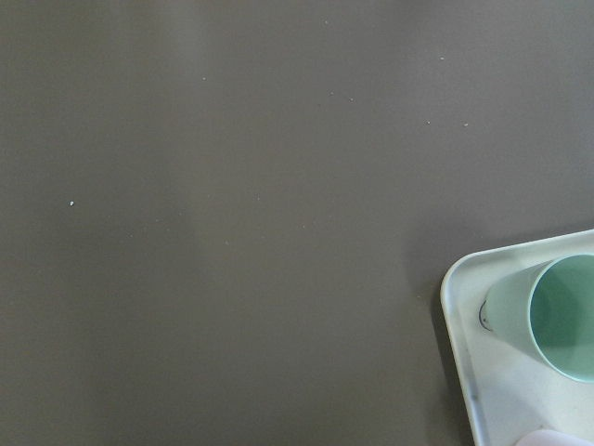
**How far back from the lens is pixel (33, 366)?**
33.1 cm

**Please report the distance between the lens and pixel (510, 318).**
28.7 cm

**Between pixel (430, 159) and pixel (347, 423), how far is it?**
21.9 cm

